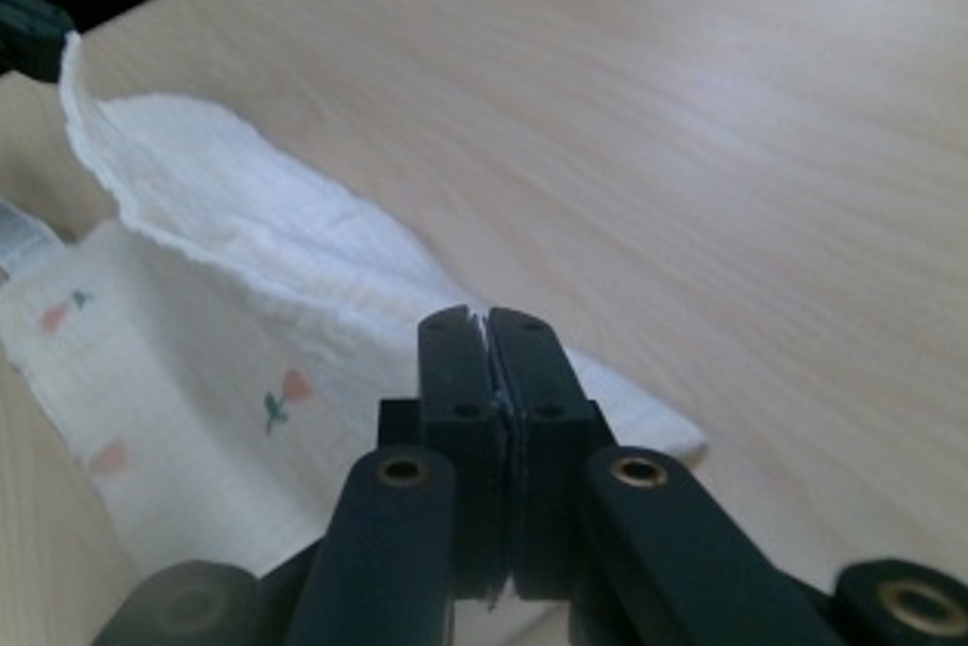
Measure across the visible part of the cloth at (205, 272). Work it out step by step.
Actual span ≈ 15.7 cm
Opposite edges: (72, 454), (291, 157)
Span in pixels = √((291 - 72)² + (454 - 157)²) = 369 px
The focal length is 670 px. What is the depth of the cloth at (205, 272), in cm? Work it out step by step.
Distance from the camera = focal length · actual span / span in pixels = 670 · 15.7 / 369 = 28.5 cm
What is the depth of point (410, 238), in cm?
27.1
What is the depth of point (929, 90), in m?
0.26
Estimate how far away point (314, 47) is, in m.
0.41
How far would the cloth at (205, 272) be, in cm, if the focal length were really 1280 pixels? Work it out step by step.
Distance from the camera = focal length · actual span / span in pixels = 1280 · 15.7 / 369 = 54.5 cm
